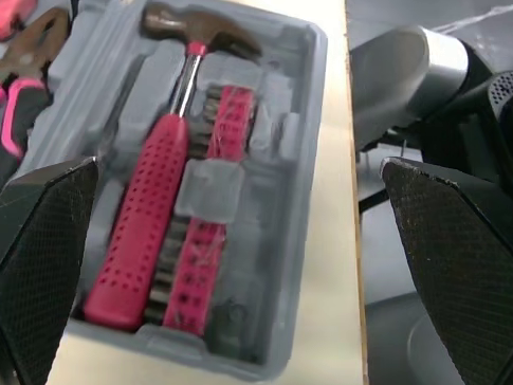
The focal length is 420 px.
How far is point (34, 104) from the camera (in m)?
0.208
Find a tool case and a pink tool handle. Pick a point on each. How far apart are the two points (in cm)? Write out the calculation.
Tool case: at (112, 78), depth ≈ 22.1 cm
Pink tool handle: at (114, 304), depth ≈ 15.9 cm
Gap in the image plane ≈ 9.6 cm
Depth gap = 22.1 - 15.9 = 6.2 cm
Distance = √(gap in the image plane² + depth gap²) = √(9.6² + 6.2²) = 11.4 cm
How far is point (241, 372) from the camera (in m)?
0.148
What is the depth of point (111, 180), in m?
0.198
